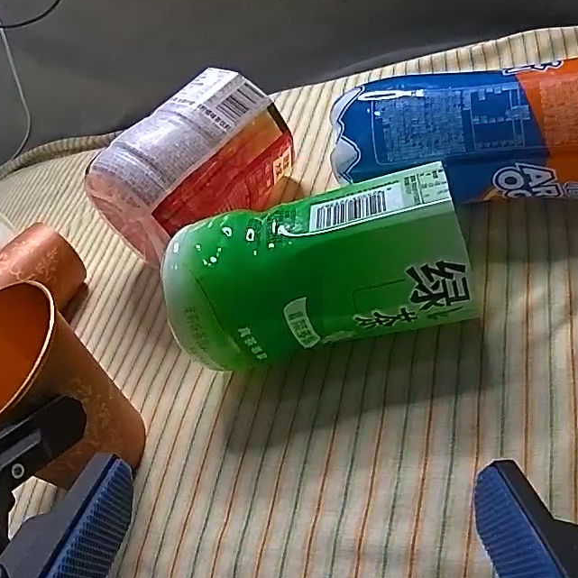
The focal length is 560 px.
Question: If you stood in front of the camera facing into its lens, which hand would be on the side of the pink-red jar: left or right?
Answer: Right

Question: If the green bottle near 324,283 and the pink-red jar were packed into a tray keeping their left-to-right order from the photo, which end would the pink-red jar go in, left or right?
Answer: Left

